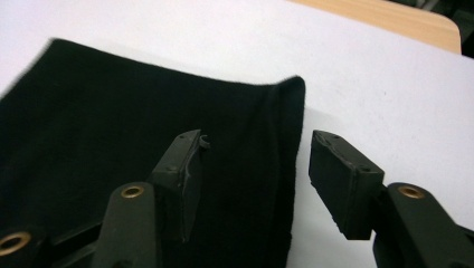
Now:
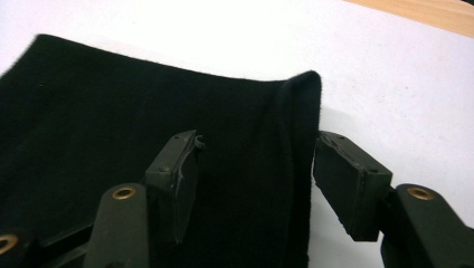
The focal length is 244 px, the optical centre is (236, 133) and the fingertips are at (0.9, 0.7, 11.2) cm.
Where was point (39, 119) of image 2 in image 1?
[53, 115]
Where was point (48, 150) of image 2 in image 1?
[61, 143]
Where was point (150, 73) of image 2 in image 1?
[154, 75]
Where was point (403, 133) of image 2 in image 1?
[380, 133]
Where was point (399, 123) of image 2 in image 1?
[377, 124]
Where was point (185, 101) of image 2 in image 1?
[185, 101]
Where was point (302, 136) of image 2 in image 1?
[288, 133]
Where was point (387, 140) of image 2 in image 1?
[366, 139]
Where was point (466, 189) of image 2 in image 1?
[439, 186]
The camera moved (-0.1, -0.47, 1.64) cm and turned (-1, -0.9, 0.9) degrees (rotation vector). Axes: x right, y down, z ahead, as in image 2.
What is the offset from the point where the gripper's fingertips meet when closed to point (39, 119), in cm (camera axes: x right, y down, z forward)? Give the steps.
Same point in image 1: (53, 115)
Lens distortion: small
Corrected for the turn = (53, 115) rotated by (1, 0.9, -0.9) degrees = (58, 114)
Disparity in x = 58 - 39 = 19 px
Pixels from centre = 58 - 236 = -178 px
Depth = (focal length · move right - pixels from centre · move ahead) / disparity = (244 · (-0.1) - (-178) · 1.64) / 19 = (-24.4 - (-291.92)) / 19 = 267.52 / 19 = 14.1 cm
Right of the camera = (x - centre x) · depth / focal length = (39 - 236) · 14.1 / 244 = -11.4 cm
Down from the camera = (y - centre y) · depth / focal length = (119 - 133) · 14.1 / 244 = -0.8 cm
Offset = (right, down, depth) - fingertips = (-11.4, -0.8, 14.1) - (0.9, 0.7, 11.2) = (-12.3, -1.5, 2.9) cm
Between the fingers? no
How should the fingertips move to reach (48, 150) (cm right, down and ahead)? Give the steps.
Same point in image 1: (61, 143)
Lens distortion: small
Corrected for the turn = (61, 143) rotated by (1, 0.9, -0.9) degrees = (67, 141)
Disparity in x = 67 - 48 = 19 px
Pixels from centre = 67 - 236 = -169 px
Depth = (focal length · move right - pixels from centre · move ahead) / disparity = (244 · (-0.1) - (-169) · 1.64) / 19 = (-24.4 - (-277.16)) / 19 = 252.76 / 19 = 13.3 cm
Right of the camera ≈ -10.4 cm
Down from the camera ≈ 0.9 cm
Offset = (right, down, depth) - fingertips = (-10.4, 0.9, 13.3) - (0.9, 0.7, 11.2) = (-11.3, 0.2, 2.1) cm
Between the fingers? no
